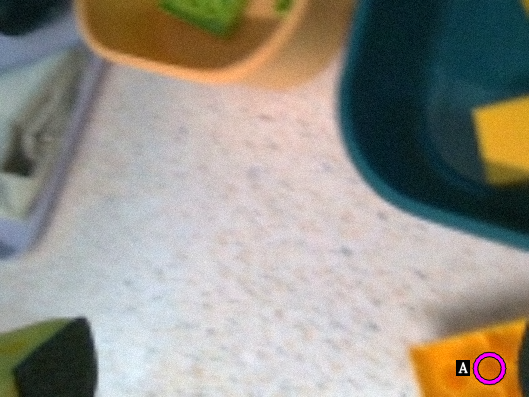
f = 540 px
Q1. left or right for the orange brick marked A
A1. Right, that's it.

